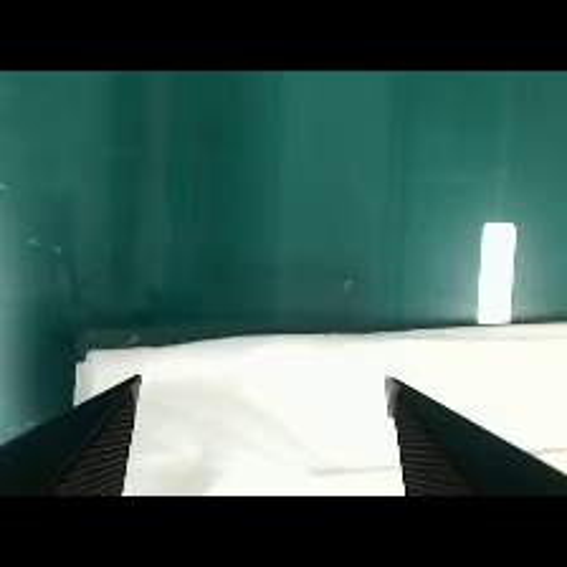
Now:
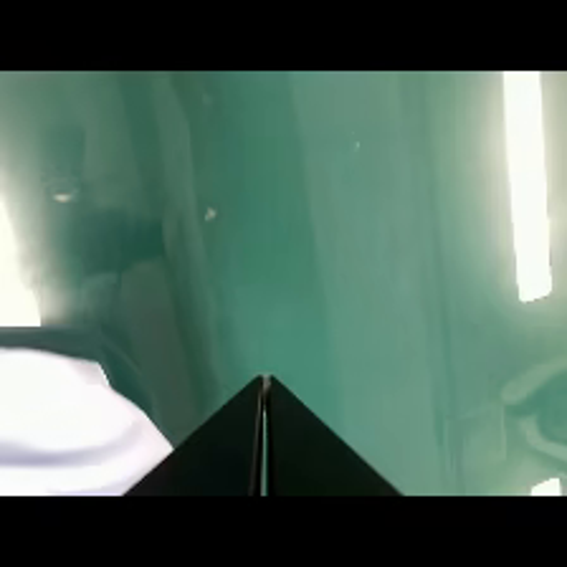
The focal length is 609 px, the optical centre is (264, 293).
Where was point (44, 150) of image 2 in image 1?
out of view
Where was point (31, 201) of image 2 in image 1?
out of view
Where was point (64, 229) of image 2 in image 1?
out of view
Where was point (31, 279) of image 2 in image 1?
out of view
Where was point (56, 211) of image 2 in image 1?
out of view
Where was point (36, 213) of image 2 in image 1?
out of view
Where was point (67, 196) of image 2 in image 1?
out of view
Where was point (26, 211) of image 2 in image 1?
out of view
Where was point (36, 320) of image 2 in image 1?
out of view
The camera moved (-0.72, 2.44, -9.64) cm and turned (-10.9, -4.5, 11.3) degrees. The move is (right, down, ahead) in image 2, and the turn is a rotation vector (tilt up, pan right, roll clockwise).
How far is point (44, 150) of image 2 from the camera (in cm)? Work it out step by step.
Match in image 1: out of view, so can't triangulate
Depth ≈ 31.0 cm
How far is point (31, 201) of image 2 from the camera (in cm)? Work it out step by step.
Match in image 1: out of view, so can't triangulate
Depth ≈ 31.4 cm
